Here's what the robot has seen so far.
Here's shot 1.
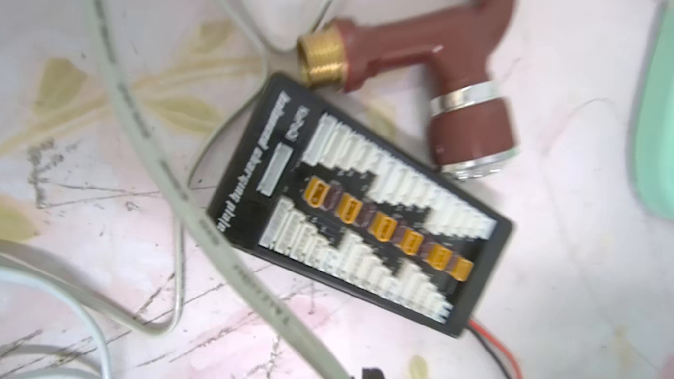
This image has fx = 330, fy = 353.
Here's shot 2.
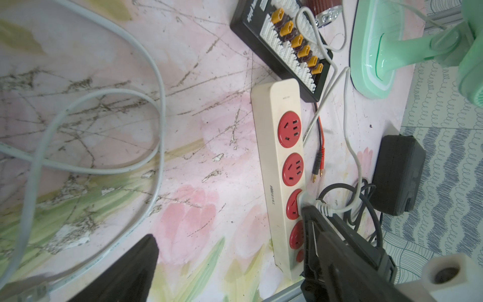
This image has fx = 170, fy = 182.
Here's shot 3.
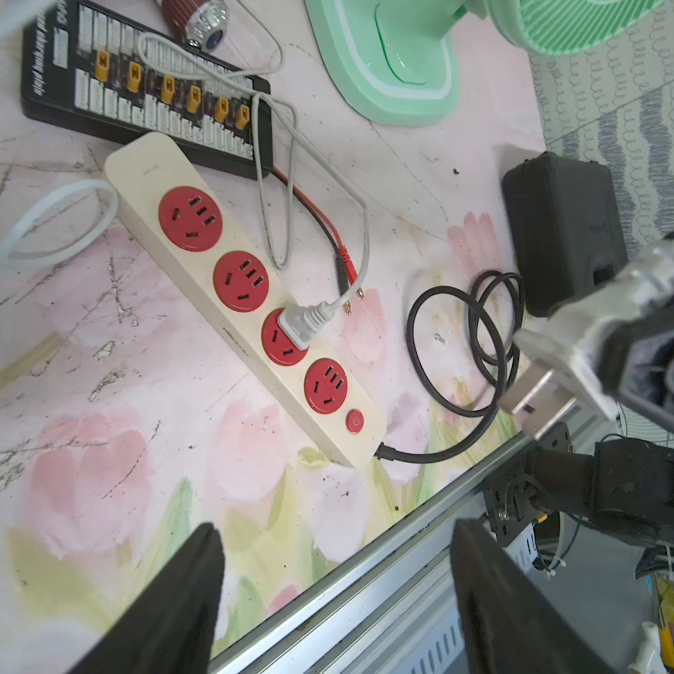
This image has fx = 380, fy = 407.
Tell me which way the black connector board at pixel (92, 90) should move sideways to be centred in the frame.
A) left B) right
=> B
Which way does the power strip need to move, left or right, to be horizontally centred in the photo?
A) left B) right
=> B
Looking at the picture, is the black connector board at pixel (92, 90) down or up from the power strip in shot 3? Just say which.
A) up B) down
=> A
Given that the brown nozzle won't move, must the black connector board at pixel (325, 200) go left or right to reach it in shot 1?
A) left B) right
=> B
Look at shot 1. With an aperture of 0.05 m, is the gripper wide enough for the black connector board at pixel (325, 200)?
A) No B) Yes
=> A
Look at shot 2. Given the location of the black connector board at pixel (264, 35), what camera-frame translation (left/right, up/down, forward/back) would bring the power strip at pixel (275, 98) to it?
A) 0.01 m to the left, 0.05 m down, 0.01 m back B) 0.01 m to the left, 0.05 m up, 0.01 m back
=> B
